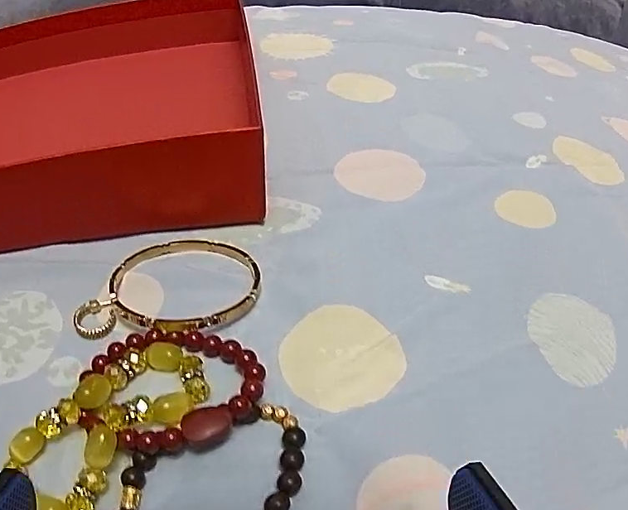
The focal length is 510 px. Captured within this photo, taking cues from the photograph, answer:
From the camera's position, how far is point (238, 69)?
1.176 feet

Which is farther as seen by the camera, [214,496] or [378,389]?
[378,389]

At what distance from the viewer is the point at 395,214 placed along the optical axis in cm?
24.7

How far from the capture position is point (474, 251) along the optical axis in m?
0.232

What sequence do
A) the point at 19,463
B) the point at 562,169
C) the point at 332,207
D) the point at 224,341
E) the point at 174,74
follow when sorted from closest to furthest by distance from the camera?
the point at 19,463, the point at 224,341, the point at 332,207, the point at 562,169, the point at 174,74

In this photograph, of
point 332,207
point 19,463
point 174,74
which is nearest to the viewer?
point 19,463

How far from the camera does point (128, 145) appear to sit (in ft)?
0.637

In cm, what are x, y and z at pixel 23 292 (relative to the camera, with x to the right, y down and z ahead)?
(-12.8, 1.4, 20.3)

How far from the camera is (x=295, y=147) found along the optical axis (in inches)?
11.24

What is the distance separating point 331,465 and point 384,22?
0.425m

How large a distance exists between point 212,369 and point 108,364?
0.038 m

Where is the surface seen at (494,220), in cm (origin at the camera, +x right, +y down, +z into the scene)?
(9.1, -1.9, 24.9)

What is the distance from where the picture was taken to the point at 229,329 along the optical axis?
0.635 ft

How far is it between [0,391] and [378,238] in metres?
0.174

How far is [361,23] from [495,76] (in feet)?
0.462

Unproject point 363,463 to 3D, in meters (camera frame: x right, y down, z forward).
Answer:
(0.017, 0.067, 0.157)

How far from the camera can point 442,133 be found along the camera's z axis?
30.7cm

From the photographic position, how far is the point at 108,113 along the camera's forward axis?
315 mm

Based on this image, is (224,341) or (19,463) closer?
(19,463)

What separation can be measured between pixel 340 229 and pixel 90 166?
114mm

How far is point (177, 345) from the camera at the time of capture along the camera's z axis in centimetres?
18.5

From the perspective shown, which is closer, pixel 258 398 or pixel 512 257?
pixel 258 398

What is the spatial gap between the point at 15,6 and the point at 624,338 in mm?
1031
